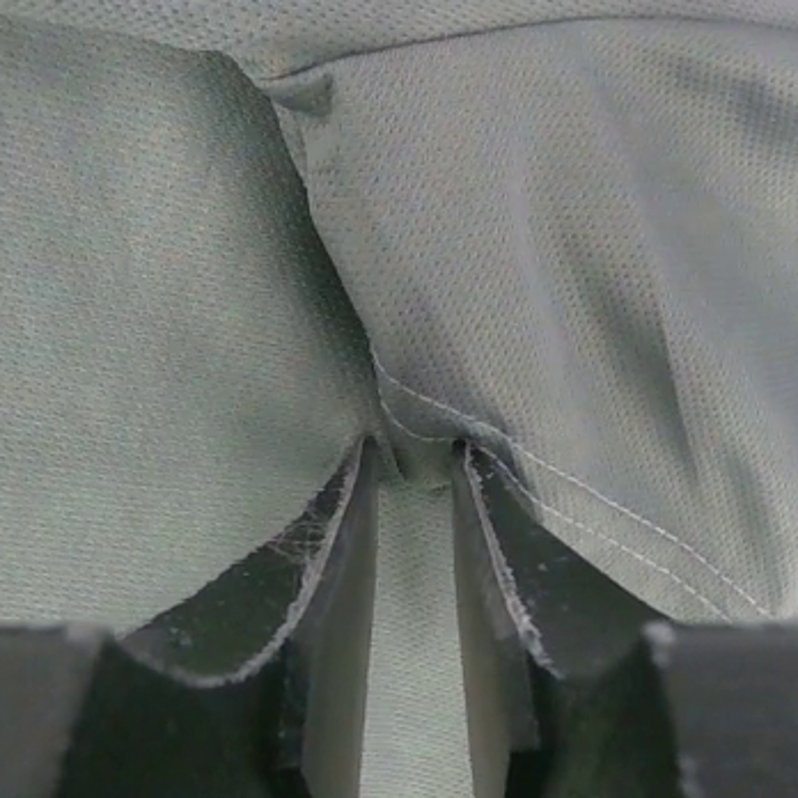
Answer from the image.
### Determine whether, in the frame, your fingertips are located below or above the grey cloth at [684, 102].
below

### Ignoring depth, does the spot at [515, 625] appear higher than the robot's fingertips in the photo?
no

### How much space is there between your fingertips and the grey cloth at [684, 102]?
7.7 centimetres

